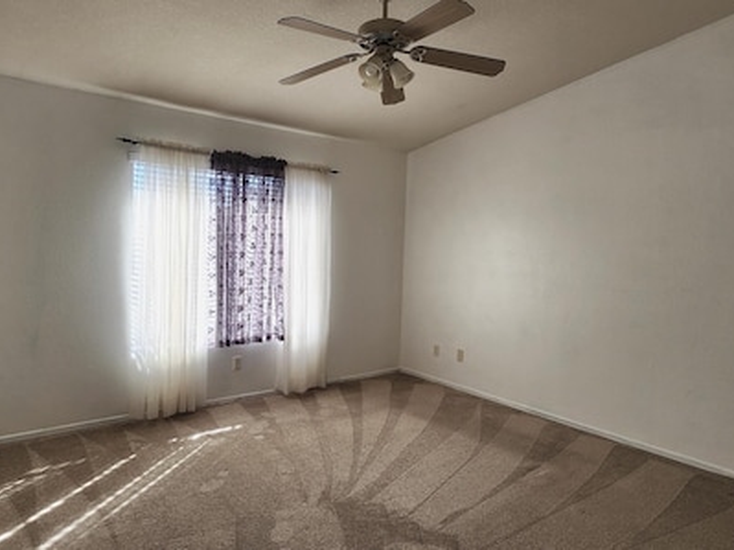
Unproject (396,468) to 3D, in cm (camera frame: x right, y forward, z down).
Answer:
(17, 300, 119)

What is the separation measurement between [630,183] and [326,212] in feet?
7.85

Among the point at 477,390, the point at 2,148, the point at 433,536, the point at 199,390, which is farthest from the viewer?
the point at 477,390

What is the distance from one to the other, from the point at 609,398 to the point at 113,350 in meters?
3.64

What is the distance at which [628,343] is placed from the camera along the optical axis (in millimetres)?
3580

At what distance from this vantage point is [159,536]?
7.13 feet

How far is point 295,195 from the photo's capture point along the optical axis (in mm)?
4207

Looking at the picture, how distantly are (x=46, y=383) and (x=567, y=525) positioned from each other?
3271 mm

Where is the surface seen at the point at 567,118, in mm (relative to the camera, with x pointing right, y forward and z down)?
(1546, 3880, -1219)

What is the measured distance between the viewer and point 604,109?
12.1 ft

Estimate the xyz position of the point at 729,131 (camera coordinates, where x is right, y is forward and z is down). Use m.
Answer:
(2.21, 3.13, -0.88)

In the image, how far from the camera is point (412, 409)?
407 cm

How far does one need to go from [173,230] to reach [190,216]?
0.17 metres

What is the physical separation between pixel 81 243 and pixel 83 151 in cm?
63

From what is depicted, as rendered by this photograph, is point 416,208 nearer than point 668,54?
No

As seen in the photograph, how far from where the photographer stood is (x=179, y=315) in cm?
356

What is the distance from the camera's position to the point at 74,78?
2997 millimetres

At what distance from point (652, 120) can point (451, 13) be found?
7.25 feet

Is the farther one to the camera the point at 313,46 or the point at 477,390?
the point at 477,390

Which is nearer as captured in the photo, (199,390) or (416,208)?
(199,390)

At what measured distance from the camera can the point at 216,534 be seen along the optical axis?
2.21m

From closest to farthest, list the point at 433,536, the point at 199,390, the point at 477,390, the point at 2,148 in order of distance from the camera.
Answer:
1. the point at 433,536
2. the point at 2,148
3. the point at 199,390
4. the point at 477,390

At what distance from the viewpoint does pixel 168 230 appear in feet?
11.4
